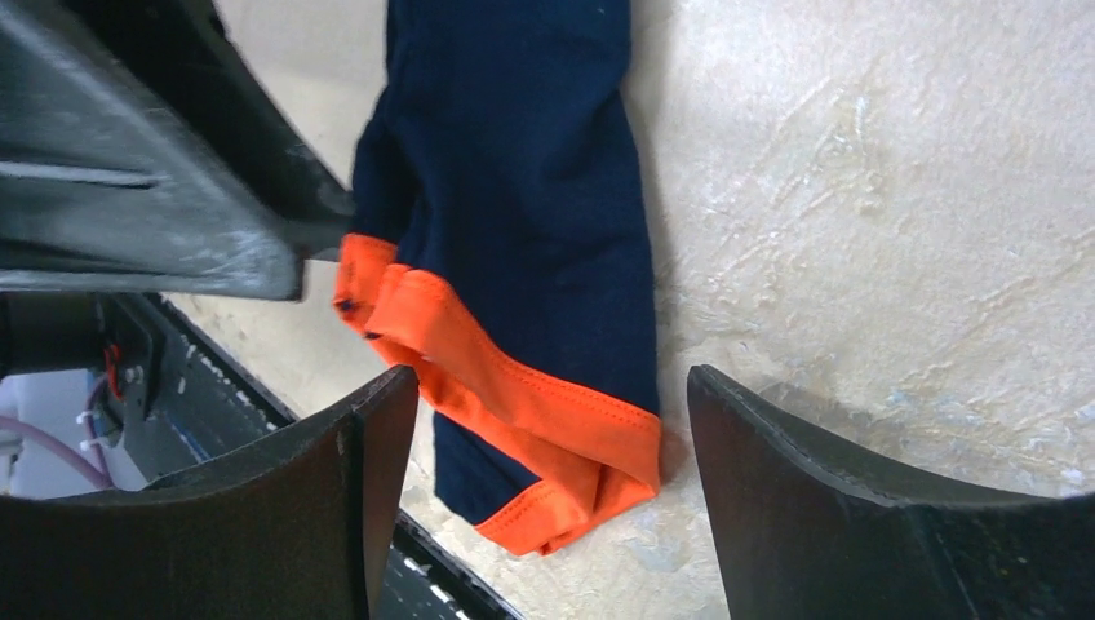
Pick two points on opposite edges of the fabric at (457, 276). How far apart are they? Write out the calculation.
Actual span ≈ 9.2 cm
Opposite edges: (337, 283), (651, 267)
Span in the image = √((651 − 337)² + (283 − 267)²) = 314 px
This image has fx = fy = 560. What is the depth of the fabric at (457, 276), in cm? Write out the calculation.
Depth = focal length × actual span / span in the image = 560 × 9.2 / 314 = 16.4 cm
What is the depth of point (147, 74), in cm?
15.5
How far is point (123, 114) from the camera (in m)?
0.11
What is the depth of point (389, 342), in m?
0.15
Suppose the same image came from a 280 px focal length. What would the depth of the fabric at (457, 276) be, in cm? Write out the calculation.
Depth = focal length × actual span / span in the image = 280 × 9.2 / 314 = 8.2 cm
